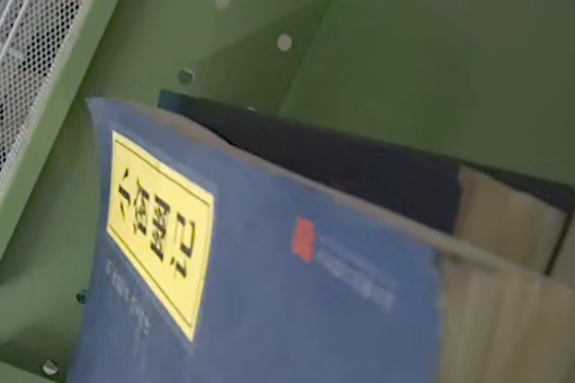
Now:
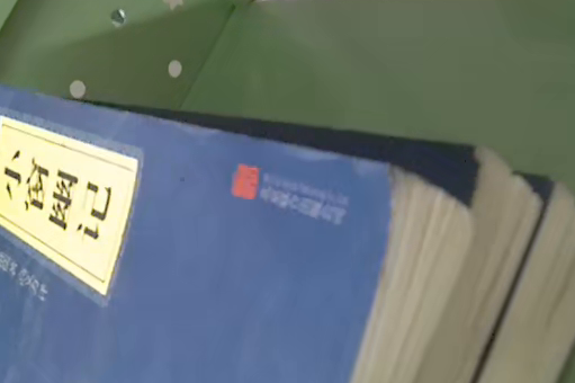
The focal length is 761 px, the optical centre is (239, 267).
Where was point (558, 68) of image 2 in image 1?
out of view
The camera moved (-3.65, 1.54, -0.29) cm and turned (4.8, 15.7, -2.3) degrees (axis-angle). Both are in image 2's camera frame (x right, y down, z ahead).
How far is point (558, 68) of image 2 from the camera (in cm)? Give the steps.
Same point in image 1: out of view, so can't triangulate
Depth by eye ≈ 18.4 cm
